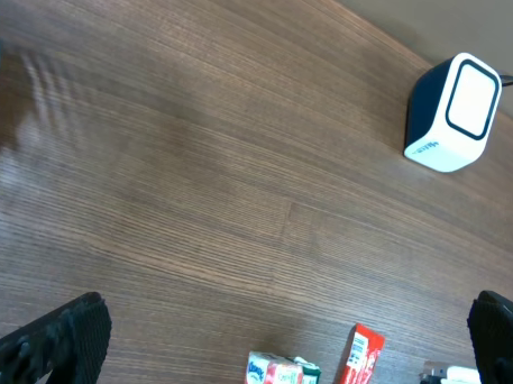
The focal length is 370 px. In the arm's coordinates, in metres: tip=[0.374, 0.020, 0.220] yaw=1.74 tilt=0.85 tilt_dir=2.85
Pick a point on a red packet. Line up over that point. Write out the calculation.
Red packet: pixel (366, 345)
Where the gripper would land: (160, 294)
Offset right in the picture ≈ 0.207 m
Offset up in the picture ≈ -0.049 m
Picture right, in the arm's axes = (cos(yaw), sin(yaw)) = (cos(1.74), sin(1.74)) = (-0.168, 0.986)
Picture up, in the arm's axes = (-sin(yaw), cos(yaw)) = (-0.986, -0.168)
Move = offset right × picture right + offset up × picture up = 0.207 × (-0.168, 0.986) + (-0.049) × (-0.986, -0.168) = (0.014, 0.212) m
Goal = tip + move = (0.374, 0.020) + (0.014, 0.212) = (0.388, 0.232) m
Distance to move = √(0.014² + 0.212²) = 0.212 m
Lined up already (within 0.02 m)? 0.212 ≥ 0.02, so no
